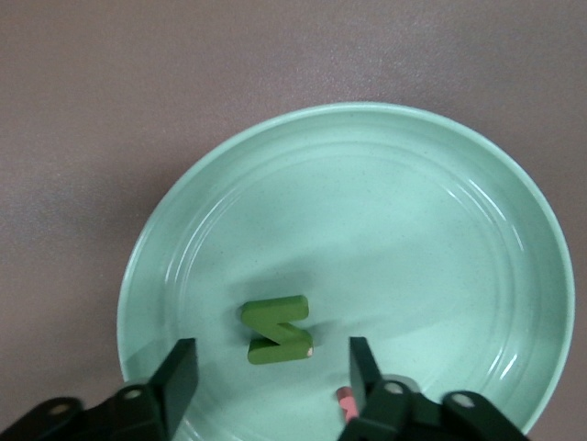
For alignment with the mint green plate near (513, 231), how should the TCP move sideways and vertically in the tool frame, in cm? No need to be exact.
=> 11 cm right, then 6 cm up
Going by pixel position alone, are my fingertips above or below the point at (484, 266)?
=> Below
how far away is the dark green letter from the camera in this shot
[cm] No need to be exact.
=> Approx. 17 cm
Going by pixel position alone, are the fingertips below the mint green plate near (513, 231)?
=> Yes
